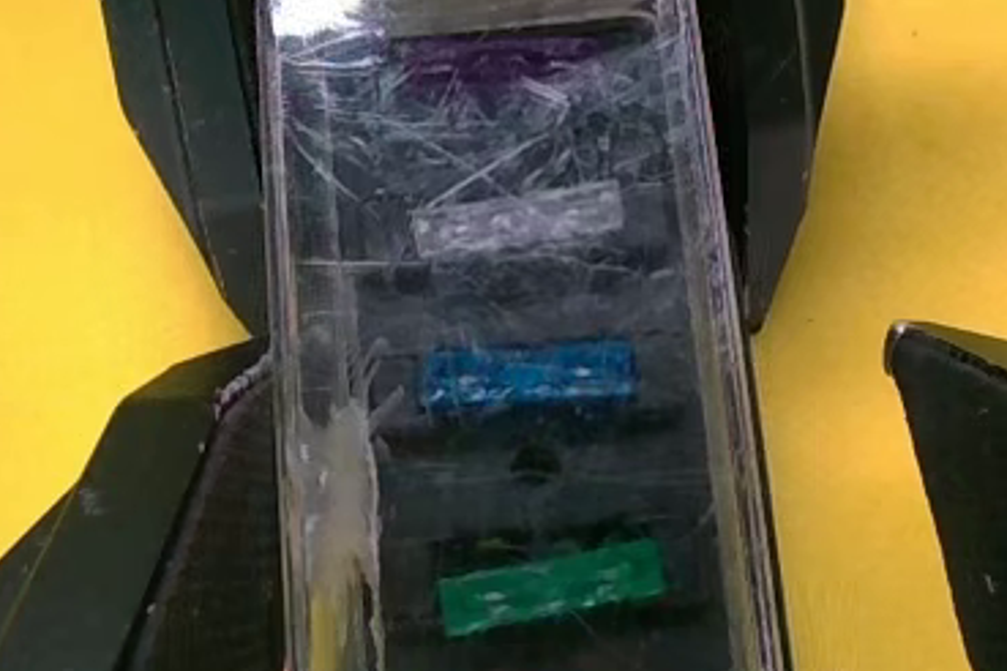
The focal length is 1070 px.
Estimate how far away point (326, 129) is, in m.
0.102
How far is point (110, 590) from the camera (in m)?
0.065
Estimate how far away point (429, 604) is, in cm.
9.1
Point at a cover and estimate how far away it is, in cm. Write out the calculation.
Position in the image: (511, 413)
Endpoints: (282, 445), (750, 418)
Size in pixels = sqrt((750 - 282)^2 + (445 - 418)^2) = 469 px
Actual size: about 4.2 cm
Distance = focal length * actual size / size in pixels = 1070 * 4.2 / 469 = 9.6 cm
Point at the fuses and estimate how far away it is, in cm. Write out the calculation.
Position in the image: (555, 585)
Endpoints: (281, 448), (752, 418)
Size in pixels = sqrt((752 - 281)^2 + (448 - 418)^2) = 472 px
Actual size: about 4.2 cm
Distance = focal length * actual size / size in pixels = 1070 * 4.2 / 472 = 9.5 cm
